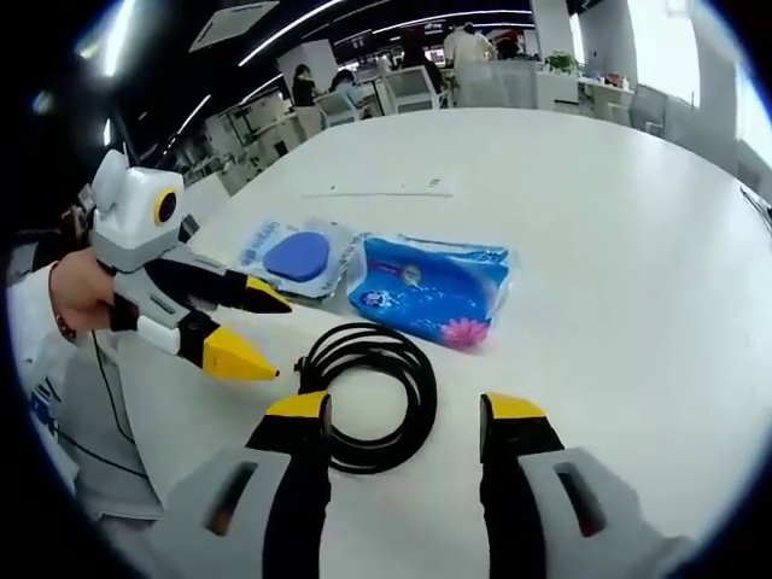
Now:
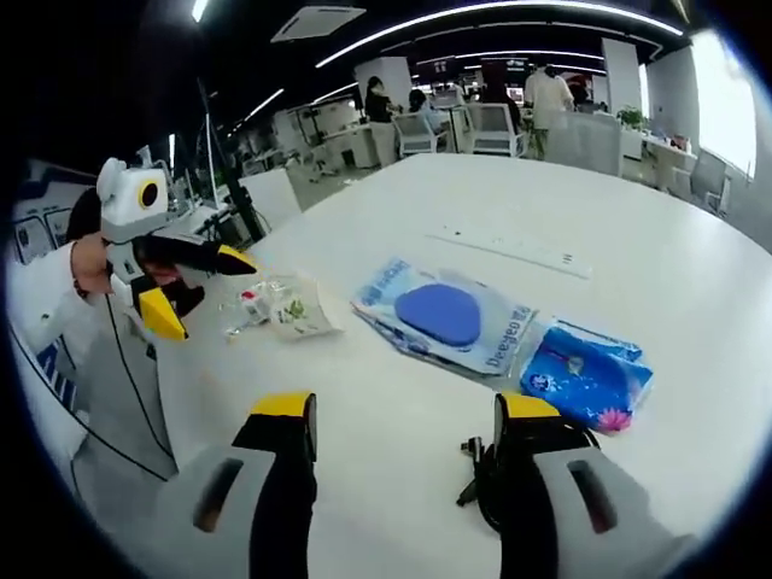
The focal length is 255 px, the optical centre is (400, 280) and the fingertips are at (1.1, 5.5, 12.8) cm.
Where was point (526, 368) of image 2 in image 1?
[357, 287]
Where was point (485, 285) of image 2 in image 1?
[337, 223]
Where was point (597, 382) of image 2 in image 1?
[442, 292]
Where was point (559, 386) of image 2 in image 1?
[395, 301]
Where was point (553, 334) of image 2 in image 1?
[371, 246]
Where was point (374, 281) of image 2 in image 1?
[250, 244]
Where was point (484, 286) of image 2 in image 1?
[336, 224]
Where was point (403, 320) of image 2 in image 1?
[268, 269]
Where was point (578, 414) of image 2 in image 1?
[415, 328]
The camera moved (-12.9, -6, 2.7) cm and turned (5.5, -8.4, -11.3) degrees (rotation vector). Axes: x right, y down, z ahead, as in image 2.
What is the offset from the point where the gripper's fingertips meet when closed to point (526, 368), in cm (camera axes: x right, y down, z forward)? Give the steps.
Match in image 1: (357, 287)
Lens distortion: too large to triangulate
Depth by eye ~ 21.1 cm
Right of the camera ~ 12.0 cm
Down from the camera ~ 8.4 cm
Offset = (right, down, depth) - fingertips = (12.0, 8.4, 21.1) - (1.1, 5.5, 12.8) = (10.9, 2.9, 8.3) cm
If I closed now, would that point be between the fingertips? no
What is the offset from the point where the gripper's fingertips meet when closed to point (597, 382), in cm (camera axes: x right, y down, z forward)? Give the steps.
Match in image 1: (442, 292)
Lens distortion: too large to triangulate
Depth by eye ~ 17.6 cm
Right of the camera ~ 19.1 cm
Down from the camera ~ 9.9 cm
Offset = (right, down, depth) - fingertips = (19.1, 9.9, 17.6) - (1.1, 5.5, 12.8) = (18.0, 4.4, 4.8) cm
If I closed now, would that point be between the fingertips? no
